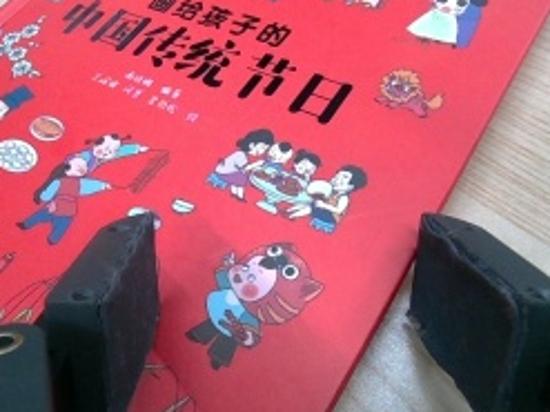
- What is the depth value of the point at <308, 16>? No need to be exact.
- 6 inches or so.
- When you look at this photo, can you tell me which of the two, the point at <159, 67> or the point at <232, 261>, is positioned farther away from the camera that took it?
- The point at <159, 67> is more distant.
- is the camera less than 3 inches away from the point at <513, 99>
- No
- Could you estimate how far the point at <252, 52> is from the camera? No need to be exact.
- It's about 6 inches away.
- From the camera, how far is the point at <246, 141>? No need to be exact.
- The point at <246, 141> sits about 5 inches away.
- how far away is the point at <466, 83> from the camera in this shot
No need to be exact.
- Looks like 5 inches.
